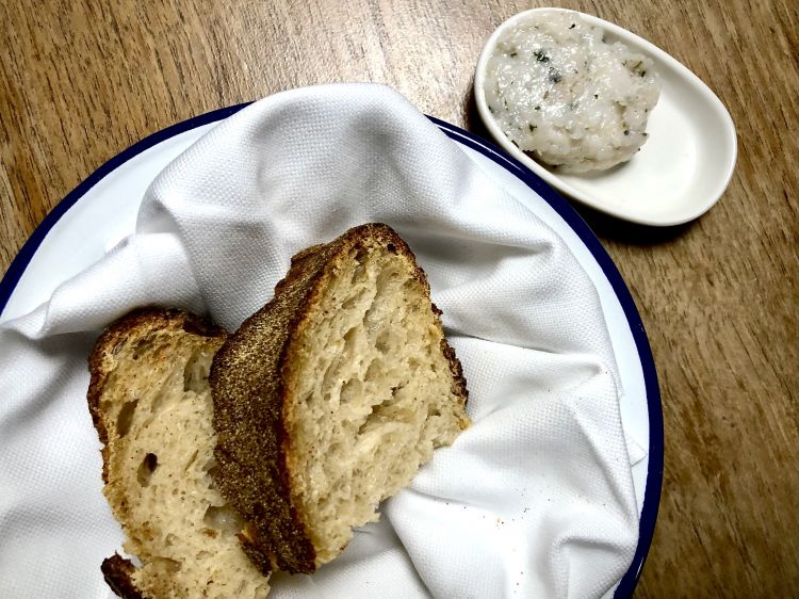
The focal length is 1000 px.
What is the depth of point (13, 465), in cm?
31.8
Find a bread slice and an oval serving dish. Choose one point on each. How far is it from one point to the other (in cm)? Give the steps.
Bread slice: pixel (332, 397), depth ≈ 31.4 cm
Oval serving dish: pixel (668, 147), depth ≈ 40.1 cm
Gap in the image plane ≈ 15.9 cm
Depth gap = 40.1 − 31.4 = 8.7 cm
Total distance = √(gap in the image plane² + depth gap²) = √(15.9² + 8.7²) = 18.1 cm
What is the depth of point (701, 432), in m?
0.39
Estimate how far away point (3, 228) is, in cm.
36.3
